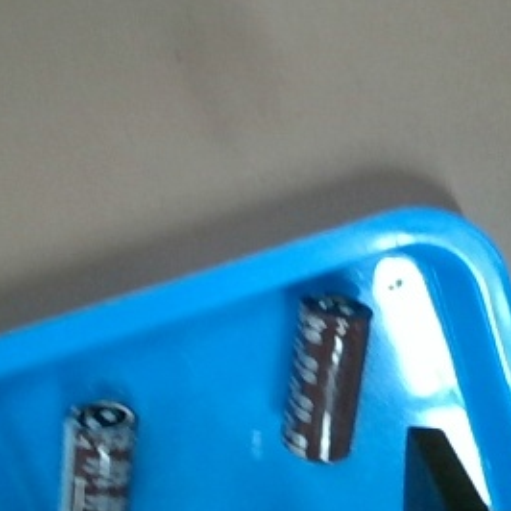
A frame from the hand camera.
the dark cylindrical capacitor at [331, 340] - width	2.7 cm
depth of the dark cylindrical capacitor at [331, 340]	28.4 cm
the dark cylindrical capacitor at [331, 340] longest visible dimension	6.4 cm
